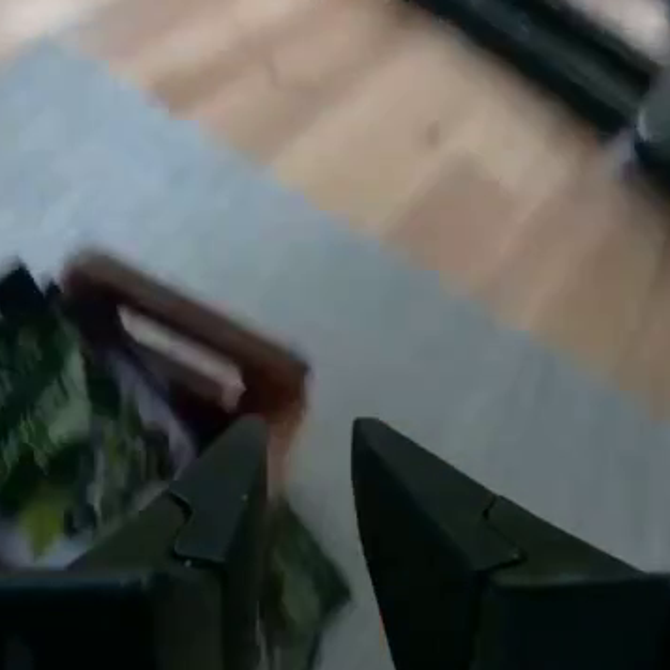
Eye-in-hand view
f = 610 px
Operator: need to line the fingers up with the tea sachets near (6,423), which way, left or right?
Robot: Going by the photo, left.
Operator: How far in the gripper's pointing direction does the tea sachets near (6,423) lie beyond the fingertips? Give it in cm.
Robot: Around 2.4 cm to go.
